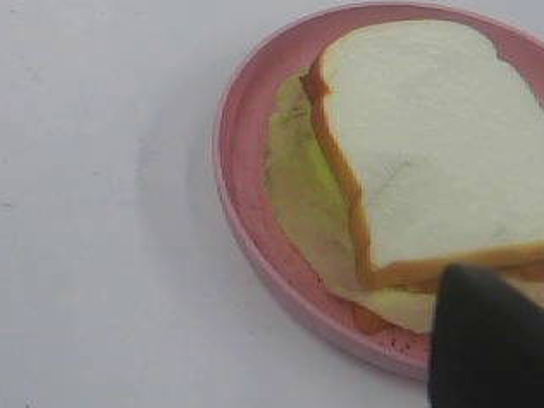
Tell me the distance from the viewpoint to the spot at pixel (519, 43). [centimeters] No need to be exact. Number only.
46
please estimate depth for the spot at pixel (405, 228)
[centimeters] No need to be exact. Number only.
37
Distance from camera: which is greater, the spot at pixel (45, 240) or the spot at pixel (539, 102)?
spot at pixel (539, 102)
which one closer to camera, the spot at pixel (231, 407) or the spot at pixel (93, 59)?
spot at pixel (231, 407)
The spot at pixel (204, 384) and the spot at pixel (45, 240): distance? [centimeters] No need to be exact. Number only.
10
